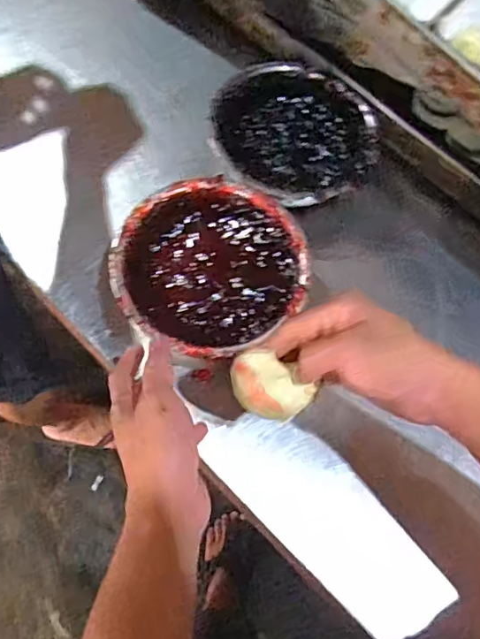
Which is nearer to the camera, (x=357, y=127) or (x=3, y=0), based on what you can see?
(x=357, y=127)

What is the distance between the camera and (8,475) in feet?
4.279

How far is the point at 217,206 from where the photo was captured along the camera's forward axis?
557 millimetres

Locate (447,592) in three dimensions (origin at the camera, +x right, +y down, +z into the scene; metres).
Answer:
(0.182, 0.239, 0.490)

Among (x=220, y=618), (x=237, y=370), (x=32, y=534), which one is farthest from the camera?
(x=32, y=534)

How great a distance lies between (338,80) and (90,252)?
0.339m

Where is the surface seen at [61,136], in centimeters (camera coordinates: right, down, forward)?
(-20.9, -21.4, 65.3)

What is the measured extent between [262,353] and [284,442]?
165 millimetres

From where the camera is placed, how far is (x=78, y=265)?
578 mm

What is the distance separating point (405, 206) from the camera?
2.131ft

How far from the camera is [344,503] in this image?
1.702 ft

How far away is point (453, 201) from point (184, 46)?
385 millimetres

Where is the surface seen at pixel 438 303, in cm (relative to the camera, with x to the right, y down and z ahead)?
(21.5, -1.7, 60.6)

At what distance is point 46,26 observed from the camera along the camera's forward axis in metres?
0.723

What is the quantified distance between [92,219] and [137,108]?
0.529 feet

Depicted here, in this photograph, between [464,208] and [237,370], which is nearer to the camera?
[237,370]

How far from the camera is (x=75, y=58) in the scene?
696 mm

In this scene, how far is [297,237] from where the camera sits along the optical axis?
548 mm

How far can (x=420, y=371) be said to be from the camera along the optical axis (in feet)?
1.138

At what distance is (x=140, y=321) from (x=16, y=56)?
424 mm

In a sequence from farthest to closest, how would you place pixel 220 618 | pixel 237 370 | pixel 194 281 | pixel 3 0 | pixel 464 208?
pixel 3 0, pixel 464 208, pixel 194 281, pixel 220 618, pixel 237 370

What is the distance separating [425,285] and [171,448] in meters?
0.384

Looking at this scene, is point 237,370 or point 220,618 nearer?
point 237,370
